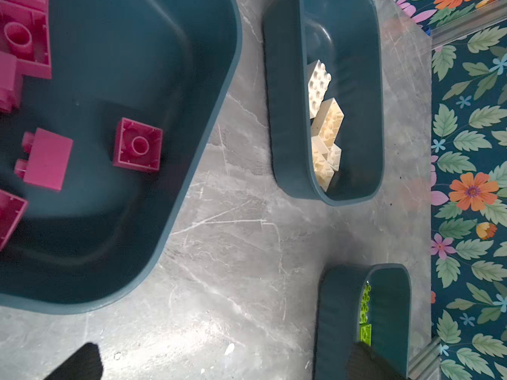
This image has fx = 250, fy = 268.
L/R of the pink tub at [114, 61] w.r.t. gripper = left
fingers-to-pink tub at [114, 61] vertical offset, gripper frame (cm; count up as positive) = +9.7
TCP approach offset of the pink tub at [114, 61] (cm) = 17.4
